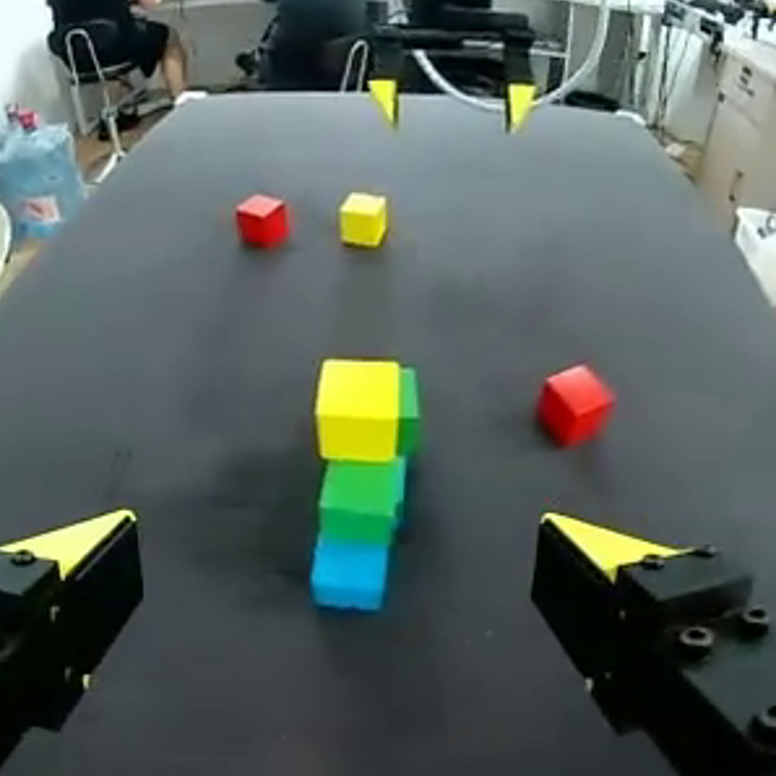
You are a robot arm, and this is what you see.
To reach the blue cube at [347, 571] in this image, which way should the yellow cube at [358, 394] go vertically? -> Down
Direction check: does moving the red cube at [574, 412] to the blue cube at [347, 571] mean going left or right in the image? -> Left
Horizontal direction for moving the yellow cube at [358, 394] to the red cube at [574, 412]? (left/right) -> Right
Is the 5 cm finger gap wide enough to fit the yellow cube at [358, 394]? (Y/N) -> Y
In screen terms, is the red cube at [574, 412] up or down from the blue cube at [347, 571]? -> Up
